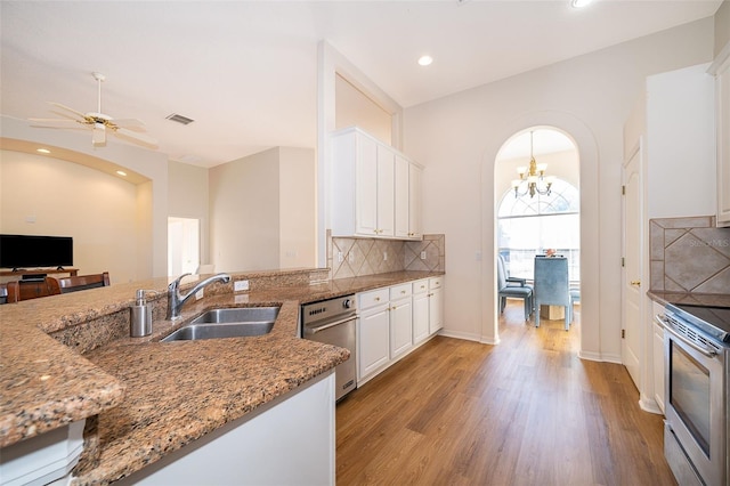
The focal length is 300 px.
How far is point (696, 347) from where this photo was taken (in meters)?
1.35

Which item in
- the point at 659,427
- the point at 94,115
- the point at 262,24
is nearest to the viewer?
the point at 659,427

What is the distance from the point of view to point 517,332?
13.4 ft

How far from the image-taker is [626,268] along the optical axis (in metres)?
2.78

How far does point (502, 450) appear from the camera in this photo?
178cm

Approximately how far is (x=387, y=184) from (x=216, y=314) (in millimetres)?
2280

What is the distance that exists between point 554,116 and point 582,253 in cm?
152

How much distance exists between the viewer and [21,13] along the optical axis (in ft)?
8.30

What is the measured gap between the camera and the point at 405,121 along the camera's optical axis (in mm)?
4332

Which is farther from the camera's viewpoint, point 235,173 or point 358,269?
point 235,173

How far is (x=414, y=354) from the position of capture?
3.33 metres

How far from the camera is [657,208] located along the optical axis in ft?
6.89

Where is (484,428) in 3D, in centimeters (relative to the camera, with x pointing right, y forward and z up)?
(78, 199, -122)

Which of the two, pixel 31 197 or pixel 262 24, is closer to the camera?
pixel 262 24

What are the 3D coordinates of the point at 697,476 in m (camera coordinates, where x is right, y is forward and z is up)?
(1.42, 1.29, -1.00)

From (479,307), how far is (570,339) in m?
1.21

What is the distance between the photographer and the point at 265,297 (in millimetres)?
2037

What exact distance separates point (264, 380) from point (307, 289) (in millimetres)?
1705

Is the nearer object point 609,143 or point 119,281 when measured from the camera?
point 609,143

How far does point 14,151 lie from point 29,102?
5.17 ft

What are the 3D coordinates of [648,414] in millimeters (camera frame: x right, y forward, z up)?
(1960, 2094, -1187)

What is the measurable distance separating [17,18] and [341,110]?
3129 mm

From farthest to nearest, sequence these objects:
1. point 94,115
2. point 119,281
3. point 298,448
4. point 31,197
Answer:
point 119,281 > point 31,197 > point 94,115 > point 298,448
